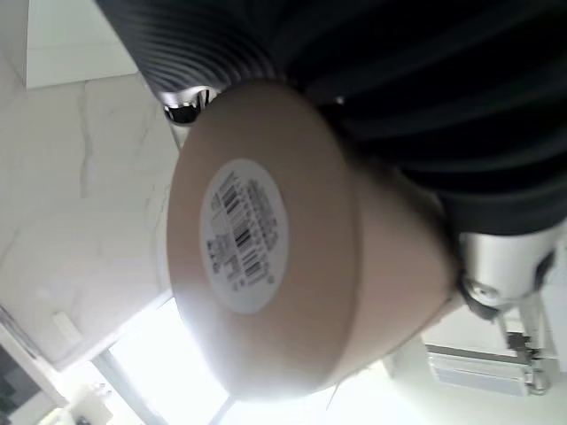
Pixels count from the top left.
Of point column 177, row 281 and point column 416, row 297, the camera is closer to point column 416, row 297.
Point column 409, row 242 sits 0.065 m from the camera.
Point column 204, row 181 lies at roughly 0.085 m from the camera.
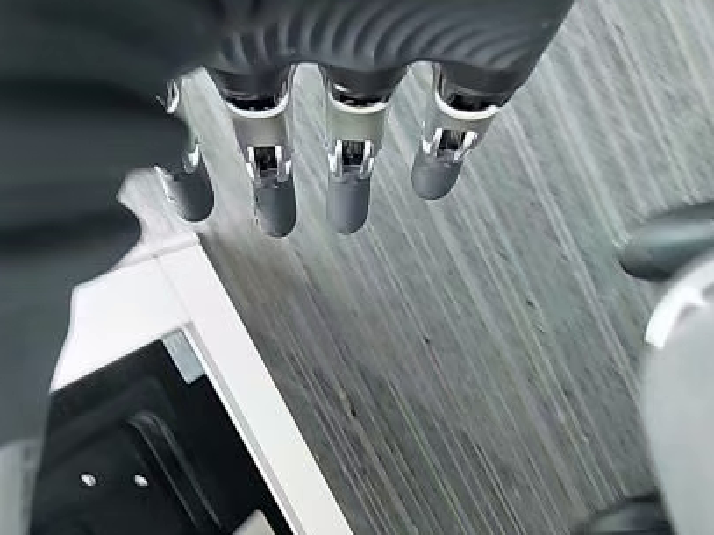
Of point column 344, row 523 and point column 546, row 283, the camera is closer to point column 546, row 283.
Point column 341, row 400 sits 0.772 m from the camera.
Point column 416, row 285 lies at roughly 0.694 m from the camera.
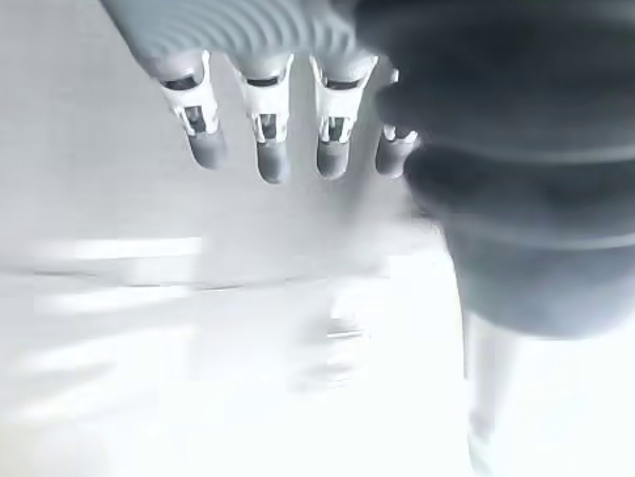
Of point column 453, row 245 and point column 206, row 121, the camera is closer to point column 453, row 245.
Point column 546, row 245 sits 0.070 m from the camera.
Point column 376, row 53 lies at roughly 0.071 m from the camera.
